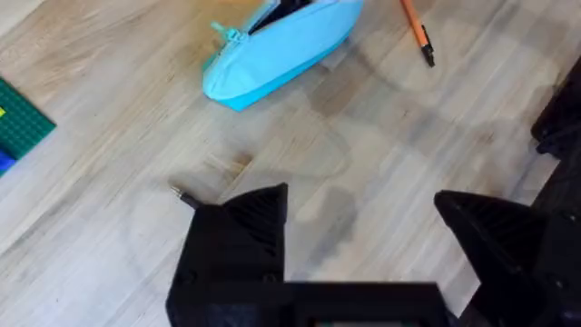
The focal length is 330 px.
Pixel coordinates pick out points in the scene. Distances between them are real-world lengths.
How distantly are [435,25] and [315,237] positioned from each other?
366mm

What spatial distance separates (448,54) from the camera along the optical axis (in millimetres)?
501

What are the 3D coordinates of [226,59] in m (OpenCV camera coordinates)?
(-0.066, -0.115, 0.355)

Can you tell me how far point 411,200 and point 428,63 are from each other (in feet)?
0.674

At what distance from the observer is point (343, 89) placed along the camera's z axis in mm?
464

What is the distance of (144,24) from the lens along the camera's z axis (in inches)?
16.66

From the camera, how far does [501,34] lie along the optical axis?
52.5 centimetres

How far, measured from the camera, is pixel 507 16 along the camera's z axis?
1.740 feet

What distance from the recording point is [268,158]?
43.3 cm

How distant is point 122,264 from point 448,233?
431mm

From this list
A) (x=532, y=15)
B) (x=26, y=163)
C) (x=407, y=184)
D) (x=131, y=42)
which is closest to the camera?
(x=26, y=163)

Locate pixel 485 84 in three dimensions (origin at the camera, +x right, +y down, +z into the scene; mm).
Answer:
(303, -127, 508)

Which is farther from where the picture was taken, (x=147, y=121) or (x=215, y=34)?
(x=215, y=34)

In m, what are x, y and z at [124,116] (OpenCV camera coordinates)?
(-0.200, -0.062, 0.407)

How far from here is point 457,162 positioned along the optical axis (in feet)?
1.588

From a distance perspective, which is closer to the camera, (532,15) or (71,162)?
(71,162)

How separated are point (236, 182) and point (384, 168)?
0.673ft

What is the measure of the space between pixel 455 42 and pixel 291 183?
1.103 ft

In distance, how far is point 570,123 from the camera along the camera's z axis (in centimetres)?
48.9

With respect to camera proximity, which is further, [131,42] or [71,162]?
[131,42]

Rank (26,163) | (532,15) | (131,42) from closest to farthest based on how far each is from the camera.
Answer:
(26,163), (131,42), (532,15)

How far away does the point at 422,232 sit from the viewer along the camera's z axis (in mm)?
462

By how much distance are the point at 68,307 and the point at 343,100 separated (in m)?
0.421
